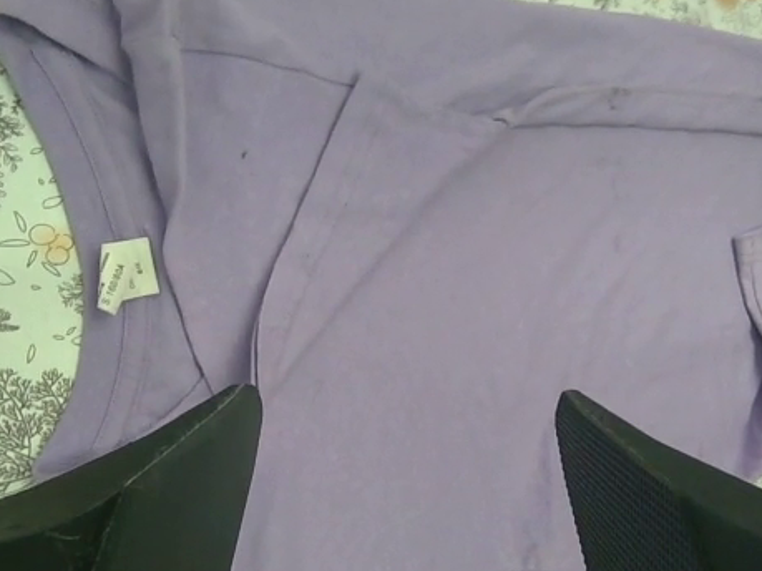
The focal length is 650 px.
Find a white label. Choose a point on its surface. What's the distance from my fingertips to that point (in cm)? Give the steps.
Where the fingertips would meet: at (402, 402), depth ≈ 14.9 cm
White label: at (128, 271), depth ≈ 27.1 cm
Ahead = object depth - fingertip depth = 27.1 - 14.9 = 12.2 cm
Right of the fingertips ≈ -11.6 cm
Down from the fingertips ≈ -4.0 cm
Distance = √(ahead² + right² + down²) = √(12.2² + (-11.6)² + (-4.0)²) = 17.3 cm
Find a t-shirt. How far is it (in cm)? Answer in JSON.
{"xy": [430, 208], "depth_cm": 35.6}
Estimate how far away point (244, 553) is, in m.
0.293
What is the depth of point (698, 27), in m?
0.500
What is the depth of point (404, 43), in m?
0.353
